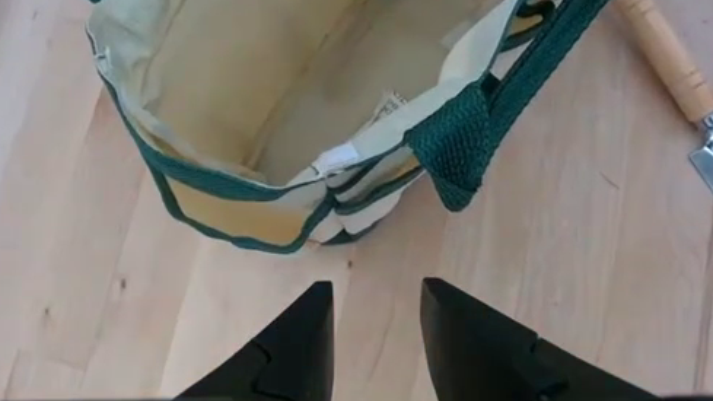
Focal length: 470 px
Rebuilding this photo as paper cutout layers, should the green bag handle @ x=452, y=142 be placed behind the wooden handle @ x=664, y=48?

no

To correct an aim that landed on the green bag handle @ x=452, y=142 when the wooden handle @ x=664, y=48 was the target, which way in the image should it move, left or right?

right

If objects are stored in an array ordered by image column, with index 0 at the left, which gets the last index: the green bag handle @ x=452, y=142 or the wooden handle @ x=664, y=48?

the wooden handle

